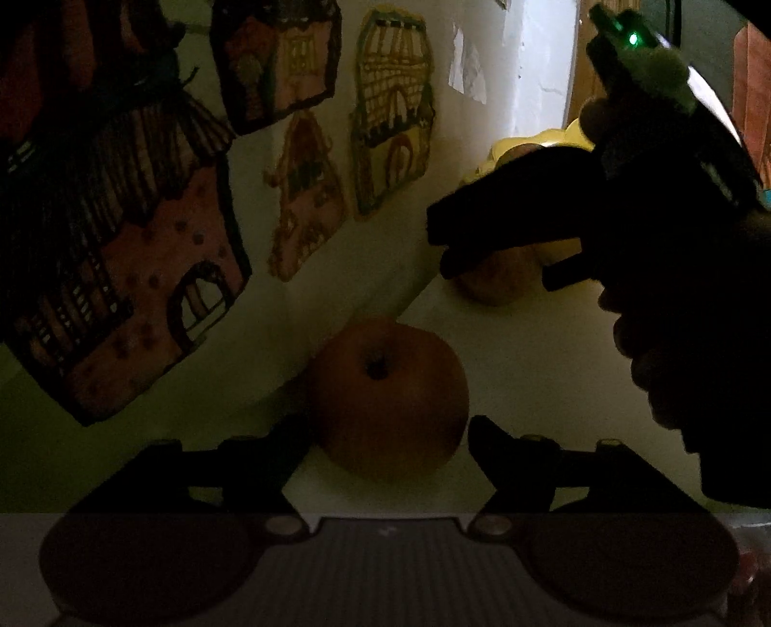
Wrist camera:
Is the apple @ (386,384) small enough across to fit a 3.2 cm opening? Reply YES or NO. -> NO
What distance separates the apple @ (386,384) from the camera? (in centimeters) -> 12.2
